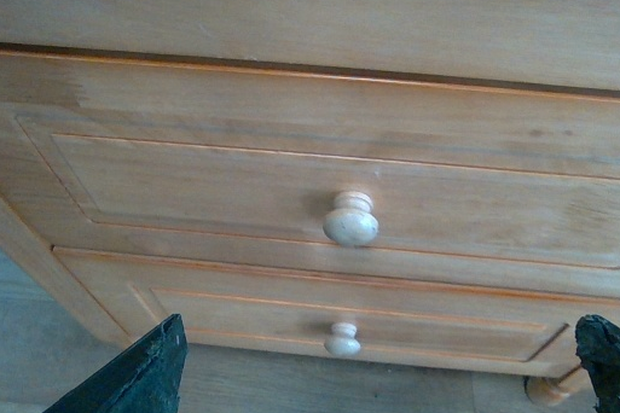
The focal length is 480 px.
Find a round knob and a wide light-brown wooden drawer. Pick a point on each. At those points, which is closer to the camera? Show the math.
Round knob: pixel (351, 225), depth ≈ 21.4 cm
Wide light-brown wooden drawer: pixel (412, 323), depth ≈ 33.4 cm
Compare the depths: 21.4 < 33.4
Answer: round knob
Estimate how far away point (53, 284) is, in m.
0.344
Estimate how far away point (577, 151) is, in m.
0.186
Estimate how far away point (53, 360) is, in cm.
52.9
